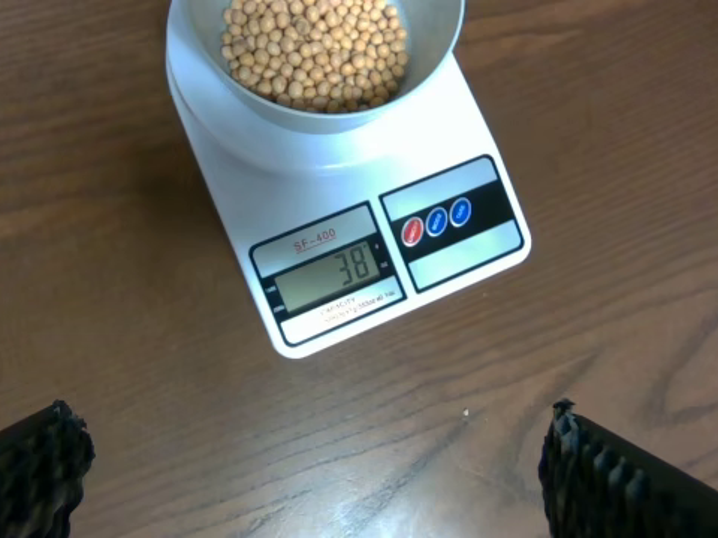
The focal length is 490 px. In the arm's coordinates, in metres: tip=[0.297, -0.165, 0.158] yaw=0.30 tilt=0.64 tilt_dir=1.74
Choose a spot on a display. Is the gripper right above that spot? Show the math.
Display: at (343, 269)
Going straight down, the gripper lands at: (286, 386)
Error right in the image ≈ 0.027 m
Error up in the image ≈ 0.061 m
Image right, in the arm's axes = (cos(yaw), sin(yaw)) = (cos(0.30), sin(0.30)) = (0.955, 0.296)
Image up, in the arm's axes = (-sin(yaw), cos(yaw)) = (-0.296, 0.955)
Move = error right × image right + error up × image up = 0.027 × (0.955, 0.296) + 0.061 × (-0.296, 0.955) = (0.008, 0.066) m
New position = tip + move = (0.297, -0.165) + (0.008, 0.066) = (0.305, -0.099) m
Distance to move = √(0.008² + 0.066²) = 0.066 m
Lined up (within 0.02 m)? 0.066 ≥ 0.02, so no
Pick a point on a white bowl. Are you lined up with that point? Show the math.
White bowl: at (430, 47)
Going straight down, the gripper lands at: (286, 386)
Error right in the image ≈ 0.060 m
Error up in the image ≈ 0.158 m
Image right, in the arm's axes = (cos(yaw), sin(yaw)) = (cos(0.30), sin(0.30)) = (0.955, 0.296)
Image up, in the arm's axes = (-sin(yaw), cos(yaw)) = (-0.296, 0.955)
Move = error right × image right + error up × image up = 0.060 × (0.955, 0.296) + 0.158 × (-0.296, 0.955) = (0.011, 0.169) m
New position = tip + move = (0.297, -0.165) + (0.011, 0.169) = (0.308, 0.004) m
Distance to move = √(0.011² + 0.169²) = 0.169 m
Lined up (within 0.02 m)? 0.169 ≥ 0.02, so no
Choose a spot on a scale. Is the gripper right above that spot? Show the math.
Scale: at (364, 239)
Going straight down, the gripper lands at: (286, 386)
Error right in the image ≈ 0.038 m
Error up in the image ≈ 0.076 m
Image right, in the arm's axes = (cos(yaw), sin(yaw)) = (cos(0.30), sin(0.30)) = (0.955, 0.296)
Image up, in the arm's axes = (-sin(yaw), cos(yaw)) = (-0.296, 0.955)
Move = error right × image right + error up × image up = 0.038 × (0.955, 0.296) + 0.076 × (-0.296, 0.955) = (0.014, 0.084) m
New position = tip + move = (0.297, -0.165) + (0.014, 0.084) = (0.311, -0.081) m
Distance to move = √(0.014² + 0.084²) = 0.085 m
Lined up (within 0.02 m)? 0.085 ≥ 0.02, so no
